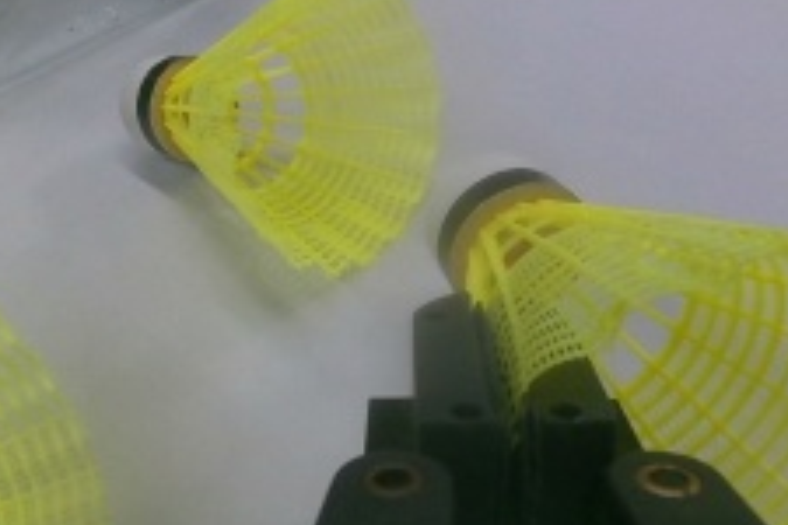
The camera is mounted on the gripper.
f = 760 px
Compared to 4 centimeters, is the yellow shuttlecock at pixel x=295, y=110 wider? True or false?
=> True
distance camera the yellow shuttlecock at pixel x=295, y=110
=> Around 19.4 centimeters
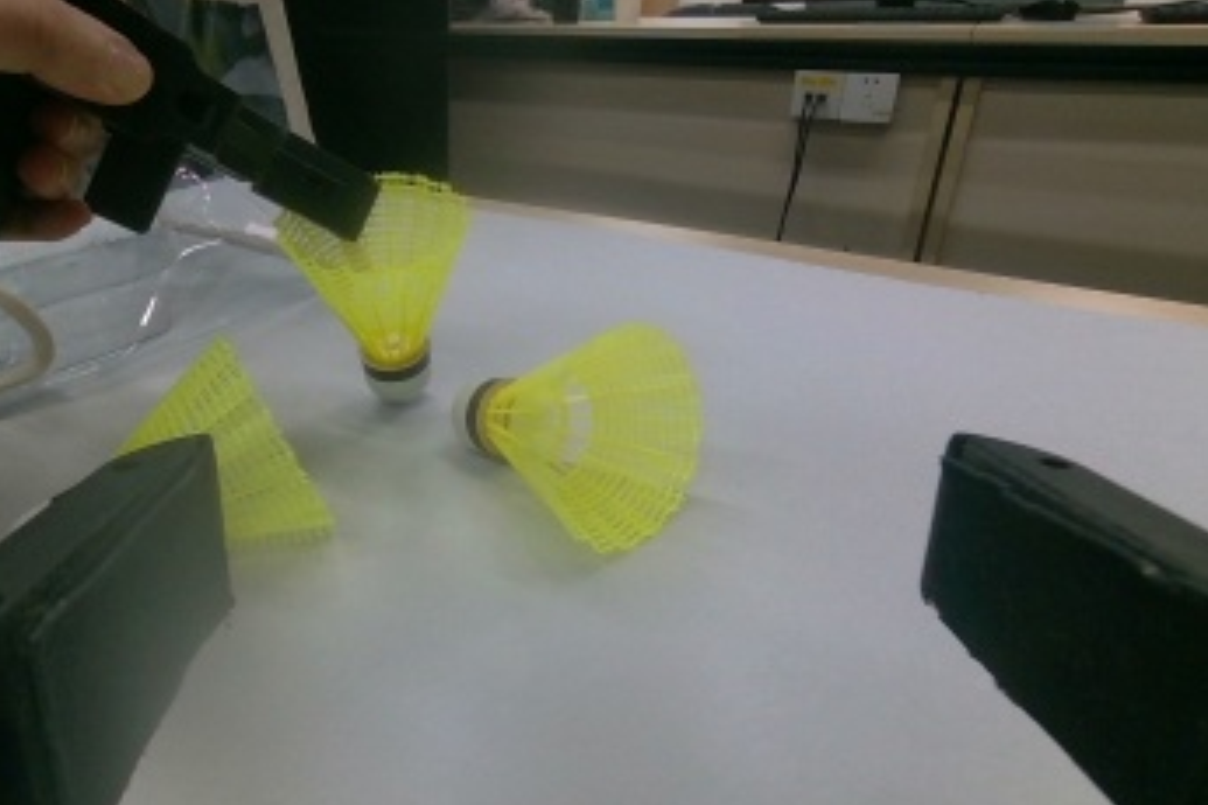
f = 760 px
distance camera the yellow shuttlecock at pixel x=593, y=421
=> Around 24.9 centimeters
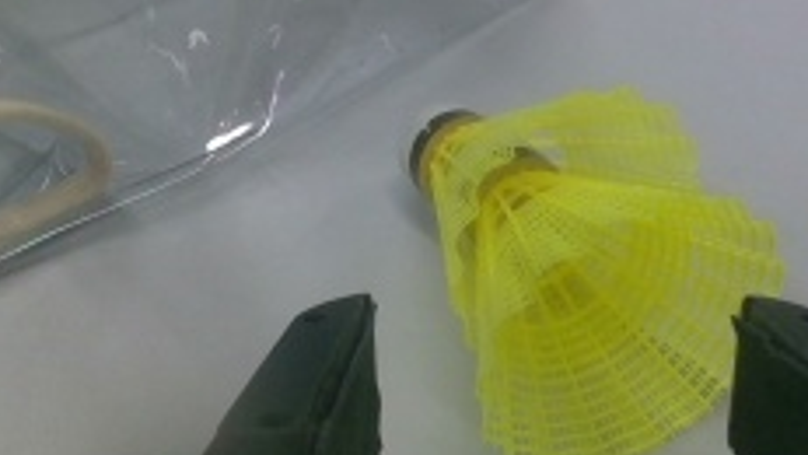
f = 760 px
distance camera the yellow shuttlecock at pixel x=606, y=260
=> Around 17.8 centimeters
